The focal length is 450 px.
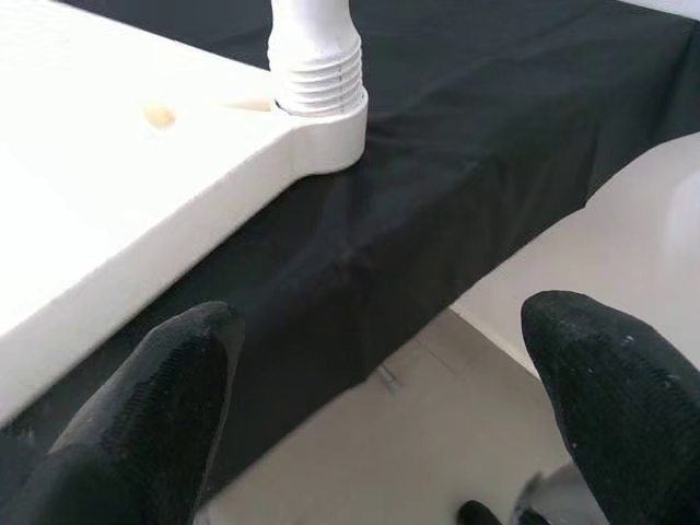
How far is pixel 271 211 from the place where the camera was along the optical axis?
0.808ft

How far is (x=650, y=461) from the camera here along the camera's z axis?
0.210 feet

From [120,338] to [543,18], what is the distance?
1.344 feet

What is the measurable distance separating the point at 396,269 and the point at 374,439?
2.154 feet

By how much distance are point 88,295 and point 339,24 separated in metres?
0.17

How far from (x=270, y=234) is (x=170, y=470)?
17.6 centimetres

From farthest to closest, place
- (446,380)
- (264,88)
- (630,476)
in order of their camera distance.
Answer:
(446,380) → (264,88) → (630,476)

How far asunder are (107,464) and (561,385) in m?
0.08

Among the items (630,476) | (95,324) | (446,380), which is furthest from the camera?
(446,380)

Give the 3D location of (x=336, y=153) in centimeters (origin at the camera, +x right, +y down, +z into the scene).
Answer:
(-1.0, -6.2, 25.2)

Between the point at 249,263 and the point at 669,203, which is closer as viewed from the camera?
the point at 249,263

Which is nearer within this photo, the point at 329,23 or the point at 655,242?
the point at 329,23

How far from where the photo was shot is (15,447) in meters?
0.18

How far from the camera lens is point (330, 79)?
8.79 inches

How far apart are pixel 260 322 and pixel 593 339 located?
0.501 feet

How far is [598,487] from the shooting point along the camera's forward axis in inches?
2.88

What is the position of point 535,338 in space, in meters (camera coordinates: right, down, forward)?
(0.039, 0.016, 0.095)

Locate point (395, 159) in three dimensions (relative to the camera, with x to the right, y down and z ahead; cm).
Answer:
(2.5, -6.2, 26.8)

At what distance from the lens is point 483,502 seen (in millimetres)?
753

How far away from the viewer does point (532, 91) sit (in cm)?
30.6

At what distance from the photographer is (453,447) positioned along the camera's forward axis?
31.27 inches

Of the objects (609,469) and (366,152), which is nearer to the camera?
(609,469)

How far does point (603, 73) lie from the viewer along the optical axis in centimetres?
32.3
